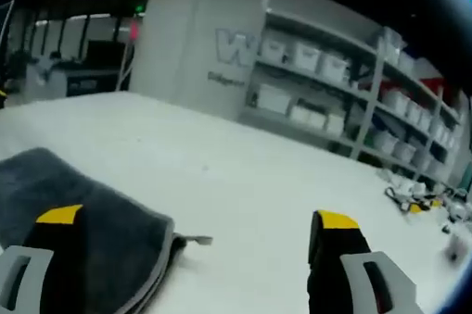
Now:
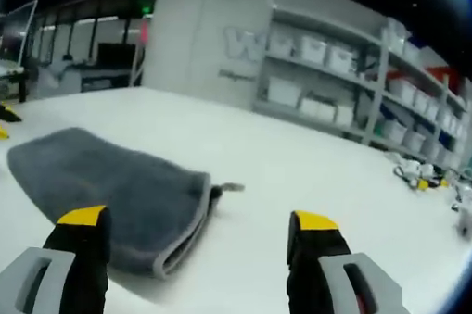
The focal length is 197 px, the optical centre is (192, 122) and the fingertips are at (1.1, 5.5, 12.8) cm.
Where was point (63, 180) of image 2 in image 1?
[22, 213]
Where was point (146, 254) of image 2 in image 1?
out of view
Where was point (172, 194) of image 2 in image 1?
[129, 242]
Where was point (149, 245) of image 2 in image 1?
[99, 305]
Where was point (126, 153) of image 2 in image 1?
[88, 186]
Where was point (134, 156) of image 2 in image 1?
[96, 190]
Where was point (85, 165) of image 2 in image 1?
[44, 198]
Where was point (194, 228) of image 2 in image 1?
[148, 288]
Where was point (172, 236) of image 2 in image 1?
[123, 297]
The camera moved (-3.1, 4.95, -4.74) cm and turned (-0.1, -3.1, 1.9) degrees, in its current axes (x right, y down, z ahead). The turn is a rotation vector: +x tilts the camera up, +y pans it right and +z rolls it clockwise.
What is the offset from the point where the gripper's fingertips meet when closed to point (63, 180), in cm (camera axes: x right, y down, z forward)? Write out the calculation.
In image 1: (22, 213)
Lens distortion: too large to triangulate
Depth by eye ≈ 20.8 cm
Right of the camera ≈ -16.9 cm
Down from the camera ≈ 7.5 cm
From the fingertips = (right, down, depth) − fingertips = (-16.9, 7.5, 20.8) − (1.1, 5.5, 12.8) = (-18.0, 2.0, 8.0) cm
Between the fingers? no
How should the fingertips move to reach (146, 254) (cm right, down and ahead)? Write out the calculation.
In image 1: out of view, so can't triangulate
Depth by eye ≈ 13.5 cm
Right of the camera ≈ -3.9 cm
Down from the camera ≈ 11.1 cm
From the fingertips = (right, down, depth) − fingertips = (-3.9, 11.1, 13.5) − (1.1, 5.5, 12.8) = (-5.0, 5.6, 0.7) cm
Between the fingers? no
